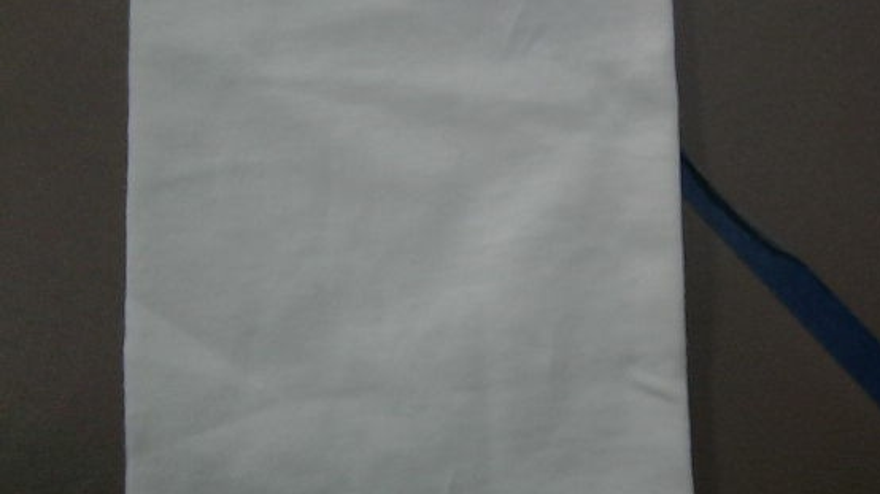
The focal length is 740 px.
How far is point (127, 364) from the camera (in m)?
0.166
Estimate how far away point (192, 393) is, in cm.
16.4
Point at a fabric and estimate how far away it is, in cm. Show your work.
Location: (407, 418)
Edge pixels: (129, 266), (679, 266)
Size in the image = 679 − 129 = 550 px
Physical size ≈ 12.4 cm
Depth = focal length × physical size / size in the image = 740 × 12.4 / 550 = 16.7 cm
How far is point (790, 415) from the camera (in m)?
0.157
